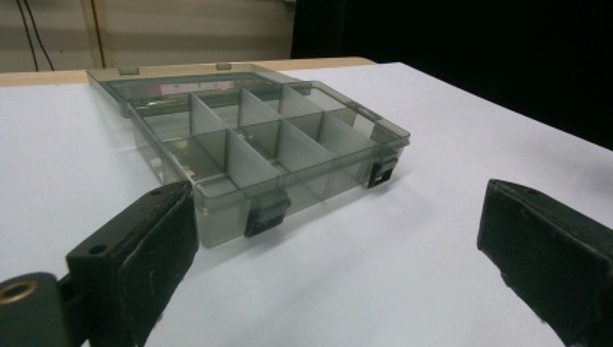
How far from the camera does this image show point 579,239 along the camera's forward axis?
0.208ft

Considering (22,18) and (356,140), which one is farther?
(22,18)

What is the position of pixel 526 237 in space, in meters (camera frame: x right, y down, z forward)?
(0.054, 0.016, 0.076)

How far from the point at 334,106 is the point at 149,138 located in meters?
0.189

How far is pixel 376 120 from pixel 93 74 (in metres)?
0.298

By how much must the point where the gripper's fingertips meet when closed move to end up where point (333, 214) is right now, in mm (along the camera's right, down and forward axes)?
(10, 23, 121)

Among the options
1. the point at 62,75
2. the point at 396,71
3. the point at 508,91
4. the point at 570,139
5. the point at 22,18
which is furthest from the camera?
the point at 22,18

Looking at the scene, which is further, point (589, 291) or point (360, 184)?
point (360, 184)

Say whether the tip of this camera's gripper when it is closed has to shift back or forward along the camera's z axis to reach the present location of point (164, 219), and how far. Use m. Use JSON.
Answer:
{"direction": "back", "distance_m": 0.042}

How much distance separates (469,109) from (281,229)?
43.2 cm

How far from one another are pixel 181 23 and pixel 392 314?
153.2 centimetres

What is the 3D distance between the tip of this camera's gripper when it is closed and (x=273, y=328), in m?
0.087

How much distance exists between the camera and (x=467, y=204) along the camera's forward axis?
11.12 inches

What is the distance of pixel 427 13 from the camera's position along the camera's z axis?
970 millimetres

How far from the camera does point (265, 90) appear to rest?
310mm

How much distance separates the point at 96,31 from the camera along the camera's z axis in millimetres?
1190

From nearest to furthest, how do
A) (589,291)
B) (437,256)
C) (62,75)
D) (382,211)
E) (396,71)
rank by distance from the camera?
(589,291), (437,256), (382,211), (62,75), (396,71)

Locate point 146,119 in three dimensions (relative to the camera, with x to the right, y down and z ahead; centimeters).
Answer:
(-12.9, -4.4, 25.1)

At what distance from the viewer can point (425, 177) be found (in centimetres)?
30.6

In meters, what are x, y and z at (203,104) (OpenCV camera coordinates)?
(-0.082, -0.054, 0.246)

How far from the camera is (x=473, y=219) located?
10.51 inches

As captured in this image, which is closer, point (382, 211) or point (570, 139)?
point (382, 211)

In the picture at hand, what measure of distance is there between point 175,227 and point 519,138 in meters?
0.504

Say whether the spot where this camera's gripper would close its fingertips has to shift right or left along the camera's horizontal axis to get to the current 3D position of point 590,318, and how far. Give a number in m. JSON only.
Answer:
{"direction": "right", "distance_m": 0.045}

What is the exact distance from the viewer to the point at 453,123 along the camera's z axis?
0.438 meters

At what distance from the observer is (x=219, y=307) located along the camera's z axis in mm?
160

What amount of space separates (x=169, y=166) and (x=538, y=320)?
0.247 meters
